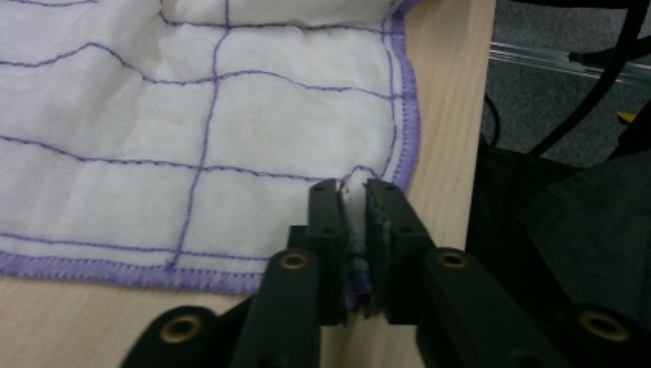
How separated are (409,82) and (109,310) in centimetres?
14.0

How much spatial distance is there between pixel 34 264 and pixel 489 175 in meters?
0.26

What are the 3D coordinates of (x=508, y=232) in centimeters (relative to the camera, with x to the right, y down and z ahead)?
(11.9, 3.1, 21.5)

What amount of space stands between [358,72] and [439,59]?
40mm

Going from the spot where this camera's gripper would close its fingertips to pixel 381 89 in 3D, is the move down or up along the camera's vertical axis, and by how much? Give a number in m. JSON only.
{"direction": "up", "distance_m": 0.049}

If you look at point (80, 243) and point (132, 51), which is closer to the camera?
point (80, 243)

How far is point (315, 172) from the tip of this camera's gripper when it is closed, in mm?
19

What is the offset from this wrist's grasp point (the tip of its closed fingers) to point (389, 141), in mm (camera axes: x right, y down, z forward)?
(15, -24, 17)

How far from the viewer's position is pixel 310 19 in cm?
15.8

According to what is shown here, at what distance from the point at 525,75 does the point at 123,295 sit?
1.22 m

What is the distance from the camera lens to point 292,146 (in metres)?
0.13

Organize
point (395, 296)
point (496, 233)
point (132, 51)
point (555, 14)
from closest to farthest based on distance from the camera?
point (395, 296)
point (132, 51)
point (496, 233)
point (555, 14)

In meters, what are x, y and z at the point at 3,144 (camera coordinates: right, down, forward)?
(-0.128, -0.016, 0.132)

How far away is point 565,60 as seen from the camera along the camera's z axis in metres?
1.07

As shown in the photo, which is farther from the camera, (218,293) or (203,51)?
(203,51)

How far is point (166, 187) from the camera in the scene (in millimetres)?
122

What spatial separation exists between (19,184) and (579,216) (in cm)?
27.3

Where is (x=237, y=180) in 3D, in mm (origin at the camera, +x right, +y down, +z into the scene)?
(-33, -2, 124)

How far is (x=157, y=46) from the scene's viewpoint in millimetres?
155

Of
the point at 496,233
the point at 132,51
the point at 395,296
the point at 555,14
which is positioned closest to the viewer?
the point at 395,296

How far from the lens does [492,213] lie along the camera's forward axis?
22.4 centimetres

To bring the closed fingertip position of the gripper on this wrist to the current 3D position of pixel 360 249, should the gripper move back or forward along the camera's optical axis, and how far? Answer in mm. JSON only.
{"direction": "back", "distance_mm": 22}

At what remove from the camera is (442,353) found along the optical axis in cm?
6.2

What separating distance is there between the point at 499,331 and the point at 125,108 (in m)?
0.15

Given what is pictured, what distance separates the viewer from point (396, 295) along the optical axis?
74 mm

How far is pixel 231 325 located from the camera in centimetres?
5.9

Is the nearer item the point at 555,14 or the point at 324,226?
the point at 324,226
